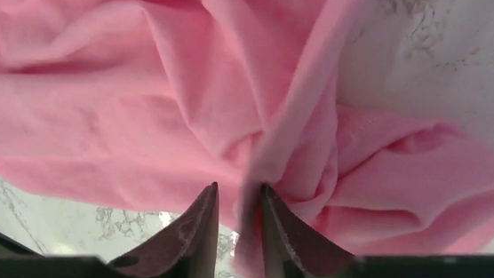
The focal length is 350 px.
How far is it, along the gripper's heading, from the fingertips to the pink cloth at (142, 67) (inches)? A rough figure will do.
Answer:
roughly 3 inches
